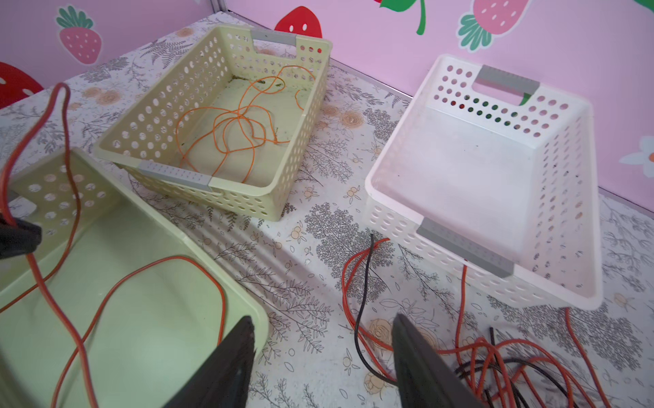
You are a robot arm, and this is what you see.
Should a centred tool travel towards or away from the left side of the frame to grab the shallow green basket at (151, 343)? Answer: towards
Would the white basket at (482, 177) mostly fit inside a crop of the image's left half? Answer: no
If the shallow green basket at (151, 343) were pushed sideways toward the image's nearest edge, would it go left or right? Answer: left
